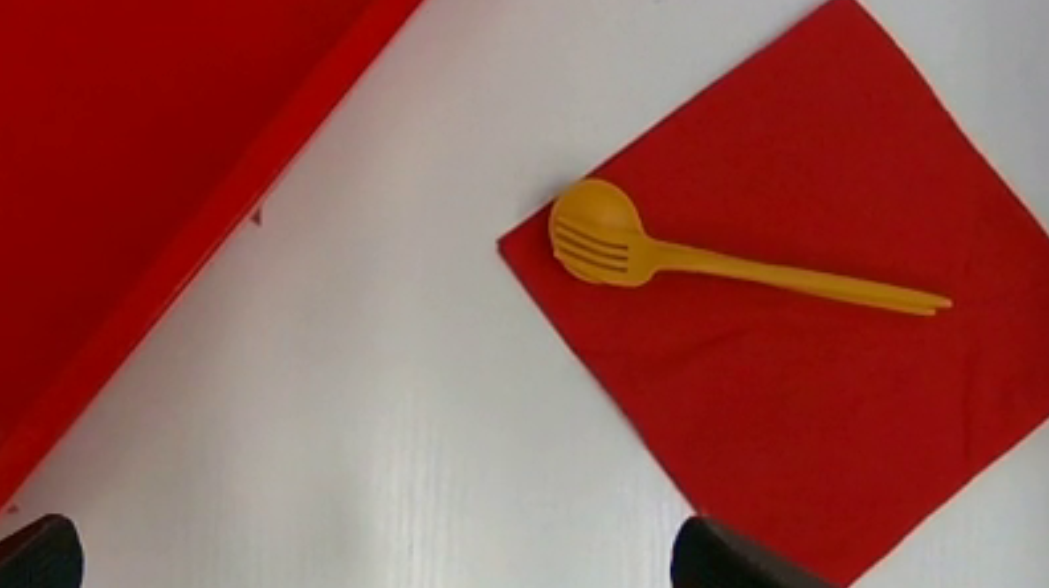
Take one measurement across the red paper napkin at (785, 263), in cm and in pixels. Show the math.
Physical size ≈ 20.0 cm
Edge pixels: (667, 120), (965, 481)
Apparent size = √((965 − 667)² + (481 − 120)²) = 468 px
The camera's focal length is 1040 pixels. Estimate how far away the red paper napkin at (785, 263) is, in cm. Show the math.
Depth = focal length × physical size / apparent size = 1040 × 20.0 / 468 = 44.4 cm
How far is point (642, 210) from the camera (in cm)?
43.4
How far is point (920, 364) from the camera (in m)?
0.442
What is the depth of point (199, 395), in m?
0.411
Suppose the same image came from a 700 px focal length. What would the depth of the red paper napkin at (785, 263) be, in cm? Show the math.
Depth = focal length × physical size / apparent size = 700 × 20.0 / 468 = 29.9 cm
